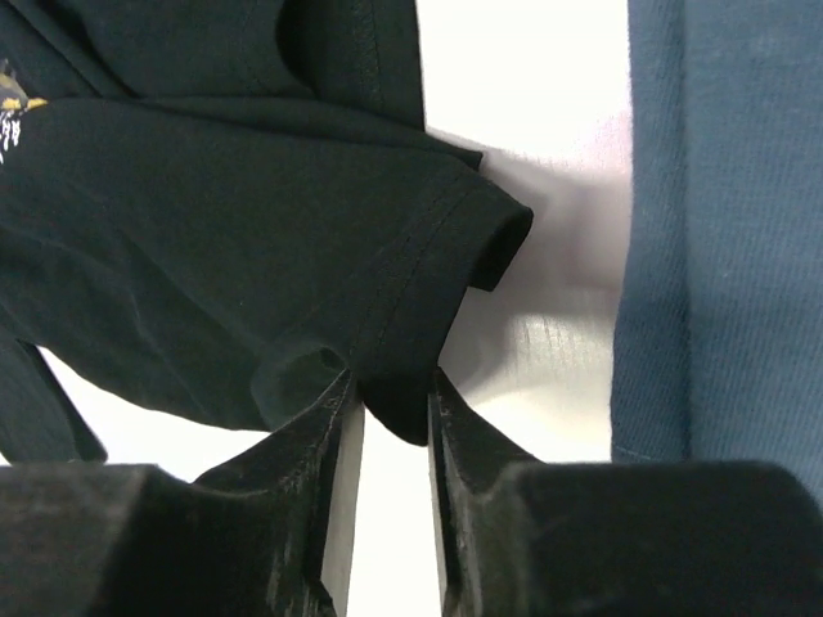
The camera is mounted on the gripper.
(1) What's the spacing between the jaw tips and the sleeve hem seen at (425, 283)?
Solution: ~3 cm.
